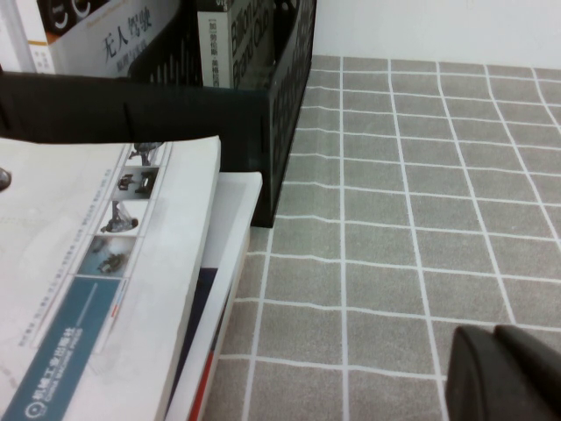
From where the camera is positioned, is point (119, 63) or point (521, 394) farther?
point (119, 63)

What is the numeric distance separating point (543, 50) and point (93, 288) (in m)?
0.507

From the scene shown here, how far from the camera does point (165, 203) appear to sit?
0.275m

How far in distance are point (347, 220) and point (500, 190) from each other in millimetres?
124

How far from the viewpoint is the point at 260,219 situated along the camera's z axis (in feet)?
1.155

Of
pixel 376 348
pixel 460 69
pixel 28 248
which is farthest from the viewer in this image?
pixel 460 69

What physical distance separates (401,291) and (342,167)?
0.423 ft

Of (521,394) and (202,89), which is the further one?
(202,89)

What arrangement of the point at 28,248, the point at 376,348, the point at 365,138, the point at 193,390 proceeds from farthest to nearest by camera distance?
the point at 365,138
the point at 376,348
the point at 28,248
the point at 193,390

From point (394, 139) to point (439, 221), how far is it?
0.343ft

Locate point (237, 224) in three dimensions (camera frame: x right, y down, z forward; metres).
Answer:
(-0.023, 0.001, 0.294)

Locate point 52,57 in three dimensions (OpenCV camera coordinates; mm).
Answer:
(-129, -94, 306)

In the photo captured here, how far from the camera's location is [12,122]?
327 mm

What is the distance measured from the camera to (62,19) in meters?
0.311

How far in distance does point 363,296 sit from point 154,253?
13.0 cm

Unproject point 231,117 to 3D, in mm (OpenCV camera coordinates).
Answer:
(-26, -59, 300)

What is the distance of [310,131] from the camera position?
1.481 ft

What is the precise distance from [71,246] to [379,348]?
168mm

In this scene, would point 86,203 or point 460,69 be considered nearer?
point 86,203

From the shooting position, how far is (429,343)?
294 mm

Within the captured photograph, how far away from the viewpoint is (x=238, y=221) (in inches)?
11.62

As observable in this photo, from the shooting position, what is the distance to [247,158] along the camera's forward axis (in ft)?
1.045

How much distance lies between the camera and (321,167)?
0.413 meters
